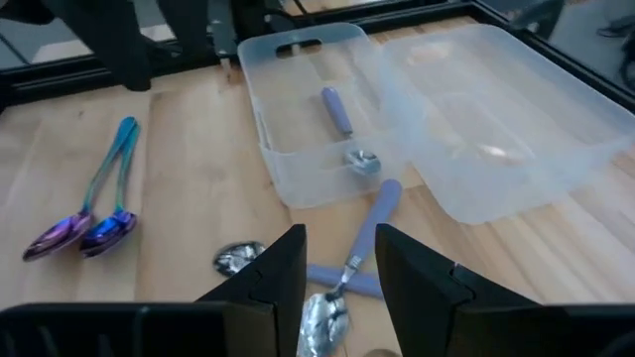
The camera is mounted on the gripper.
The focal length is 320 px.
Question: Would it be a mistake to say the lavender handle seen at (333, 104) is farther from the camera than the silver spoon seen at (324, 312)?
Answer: no

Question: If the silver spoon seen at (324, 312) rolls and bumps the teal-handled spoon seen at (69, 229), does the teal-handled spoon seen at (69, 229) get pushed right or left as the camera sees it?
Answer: left

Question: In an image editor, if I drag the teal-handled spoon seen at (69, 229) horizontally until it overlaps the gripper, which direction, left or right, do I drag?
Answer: right

